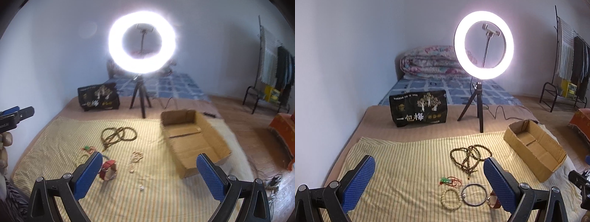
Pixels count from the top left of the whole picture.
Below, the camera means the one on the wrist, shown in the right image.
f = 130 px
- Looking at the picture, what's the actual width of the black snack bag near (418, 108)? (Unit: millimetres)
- 120 millimetres
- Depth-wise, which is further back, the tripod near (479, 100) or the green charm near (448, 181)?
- the tripod
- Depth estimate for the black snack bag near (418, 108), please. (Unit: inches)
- 20.8 inches
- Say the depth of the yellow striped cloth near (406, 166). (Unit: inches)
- 14.9 inches
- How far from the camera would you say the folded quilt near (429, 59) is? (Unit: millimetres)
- 1142 millimetres
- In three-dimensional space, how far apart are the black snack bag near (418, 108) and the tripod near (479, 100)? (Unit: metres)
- 0.252 metres
